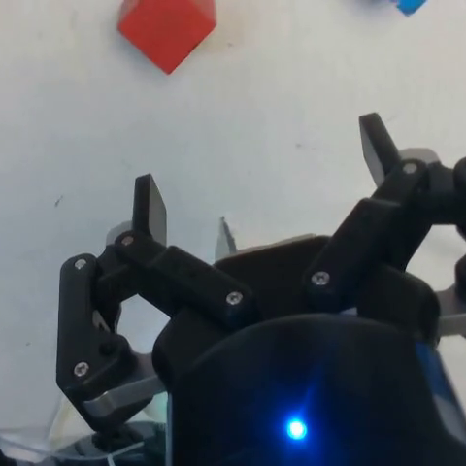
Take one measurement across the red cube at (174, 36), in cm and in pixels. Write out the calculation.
True span: about 5.3 cm
Edge pixels: (126, 36), (205, 36)
Span in pixels = 205 - 126 = 79 px
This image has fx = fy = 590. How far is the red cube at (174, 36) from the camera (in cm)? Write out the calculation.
Distance = focal length * true span / span in pixels = 590 * 5.3 / 79 = 39.6 cm
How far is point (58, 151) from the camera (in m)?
0.52
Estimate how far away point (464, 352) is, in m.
0.69
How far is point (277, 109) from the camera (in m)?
0.49
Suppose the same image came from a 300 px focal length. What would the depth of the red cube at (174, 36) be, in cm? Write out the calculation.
Distance = focal length * true span / span in pixels = 300 * 5.3 / 79 = 20.1 cm
